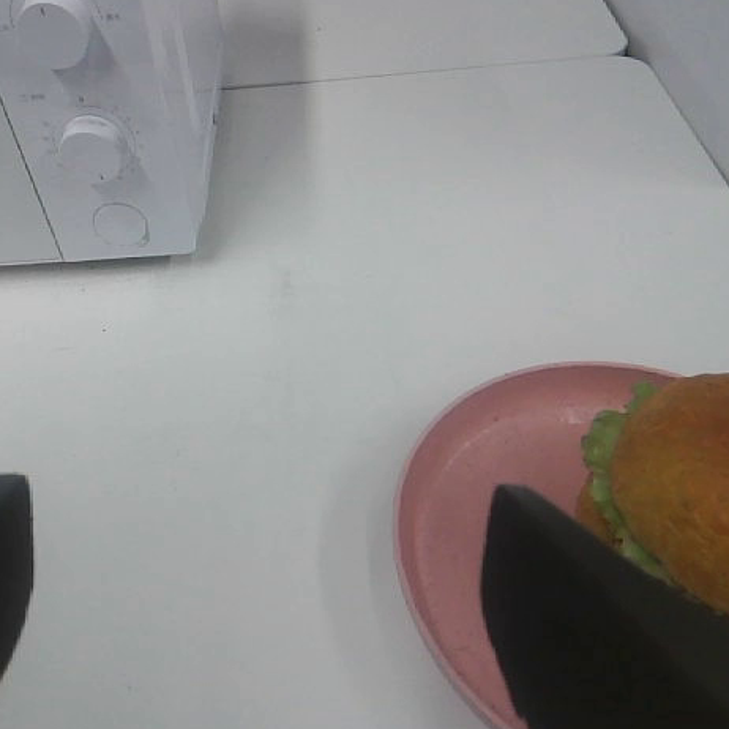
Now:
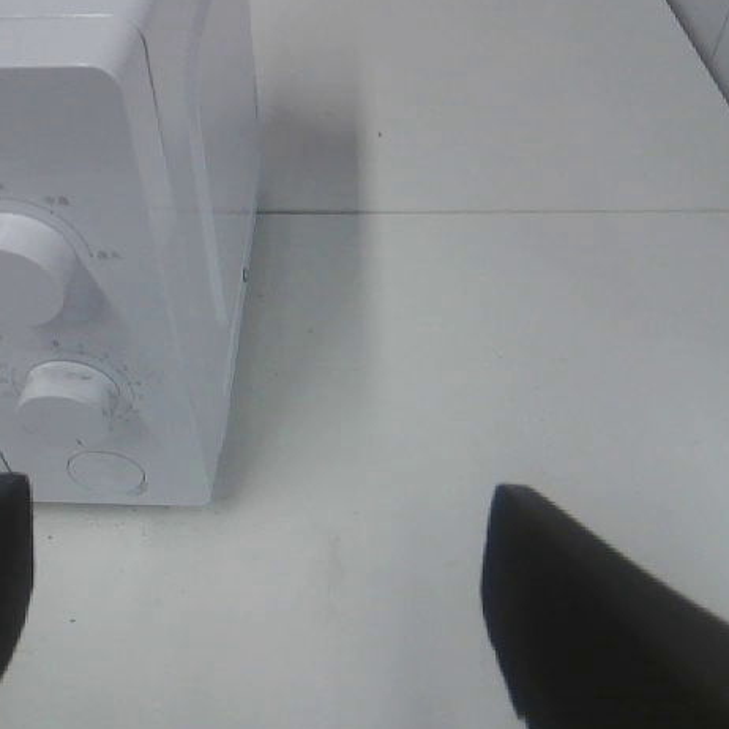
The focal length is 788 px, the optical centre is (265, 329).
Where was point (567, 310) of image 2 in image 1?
[460, 128]
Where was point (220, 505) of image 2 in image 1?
[203, 262]
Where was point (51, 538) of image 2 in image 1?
[84, 291]
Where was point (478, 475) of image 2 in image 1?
[392, 230]
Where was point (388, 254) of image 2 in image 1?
[326, 106]
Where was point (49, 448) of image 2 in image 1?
[79, 203]
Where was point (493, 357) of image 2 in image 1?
[404, 161]
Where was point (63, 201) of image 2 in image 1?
out of view
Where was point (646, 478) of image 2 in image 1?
[512, 221]
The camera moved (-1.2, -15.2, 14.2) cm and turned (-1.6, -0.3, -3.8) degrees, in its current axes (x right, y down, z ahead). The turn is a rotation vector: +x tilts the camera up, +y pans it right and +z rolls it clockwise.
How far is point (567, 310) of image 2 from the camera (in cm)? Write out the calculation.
Same point in image 1: (460, 128)
Lens distortion: small
Without the rotation = (460, 128) rotated by (1.6, 0.3, 3.8) degrees = (480, 118)
Disparity in y = 118 - 310 = -192 px
Pixels from centre = 118 - 329 = -211 px
Depth = (focal length · move down - pixels from centre · move ahead) / disparity = (788 · (-15.2) - (-211) · 14.2) / (-192) = (-11977.6 - (-2996.2)) / (-192) = -8981.4 / (-192) = 46.8 cm
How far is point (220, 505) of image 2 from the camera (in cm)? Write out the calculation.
Same point in image 1: (203, 262)
Lens distortion: small
Without the rotation = (203, 262) rotated by (1.6, 0.3, 3.8) degrees = (212, 236)
Disparity in y = 236 - 505 = -269 px
Pixels from centre = 236 - 329 = -93 px
Depth = (focal length · move down - pixels from centre · move ahead) / disparity = (788 · (-15.2) - (-93) · 14.2) / (-269) = (-11977.6 - (-1320.6)) / (-269) = -10657 / (-269) = 39.6 cm
